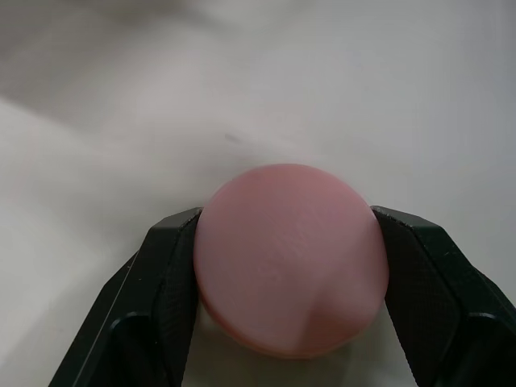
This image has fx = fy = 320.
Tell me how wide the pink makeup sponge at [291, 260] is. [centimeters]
4.8 centimeters
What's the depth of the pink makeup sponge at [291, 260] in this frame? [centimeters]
7.7 centimeters
